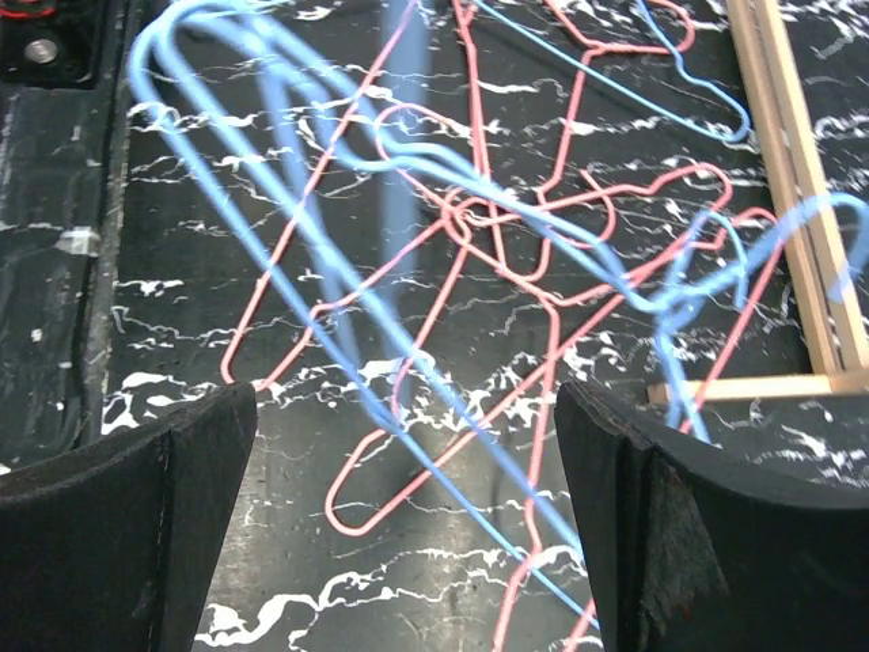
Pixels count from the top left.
Query: How far does the arm still need to advance before the fingertips are even with the wooden rack near <834, 329>?
[1] 4 inches [2] 6 inches
Result: [2] 6 inches
Query: how far sideways is the wooden rack near <834, 329> from the tool tip
[1] left 12 inches [2] right 12 inches
Result: [2] right 12 inches
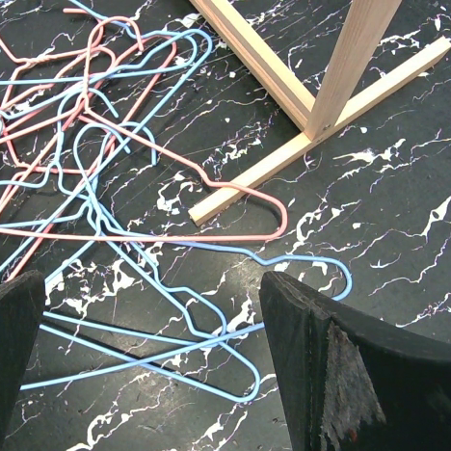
Query: How far does the arm still need to advance before the fingertips are even with the wooden bar near <368, 18>?
[1] 3 inches [2] 5 inches [3] 9 inches
Result: [2] 5 inches
Query: how far sideways is the wooden rack near <321, 116> from the tool tip
[1] right 5 inches [2] left 5 inches
Result: [1] right 5 inches
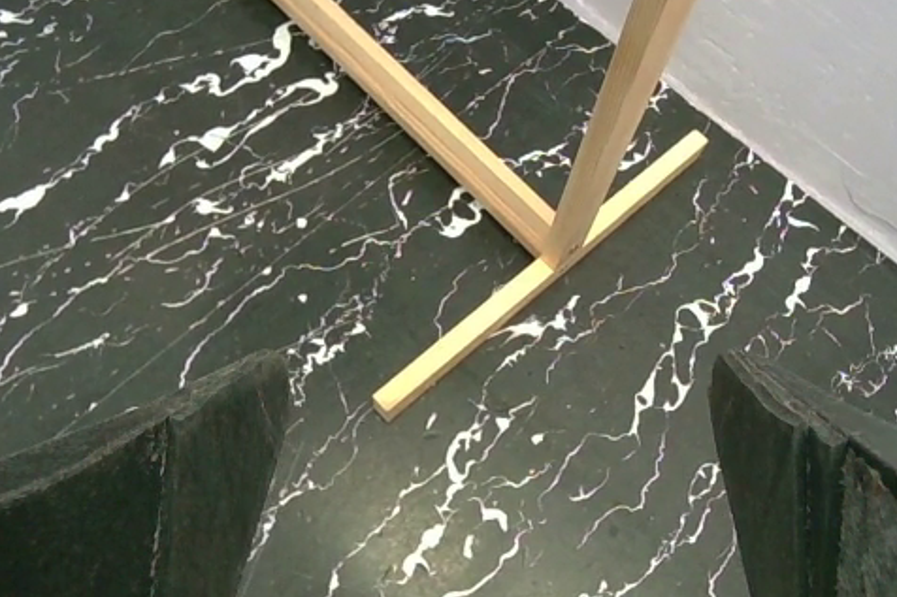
Query: How far does the arm still need to advance before the fingertips are even with the wooden bar near <460, 339>?
[1] 8 inches [2] 3 inches [3] 6 inches [4] 4 inches
Result: [3] 6 inches
